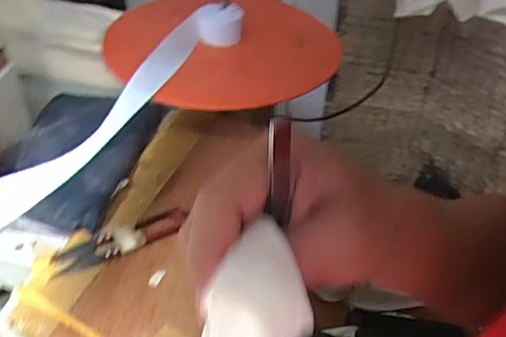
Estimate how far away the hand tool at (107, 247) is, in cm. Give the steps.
Edge pixels: (56, 261), (188, 215)
Real span across the line of sight ≈ 12.2 cm
Apparent span = √((188 - 56)² + (261 - 215)²) = 140 px
Focal length ≈ 510 px
Distance = focal length · real span / apparent span = 510 · 12.2 / 140 = 44.4 cm
